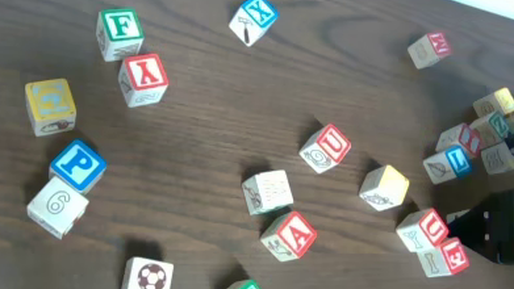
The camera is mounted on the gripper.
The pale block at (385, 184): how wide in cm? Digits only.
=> 4.1
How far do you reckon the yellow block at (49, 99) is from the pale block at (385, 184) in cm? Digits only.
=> 30.6
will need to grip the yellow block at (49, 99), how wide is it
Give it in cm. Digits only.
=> 3.0
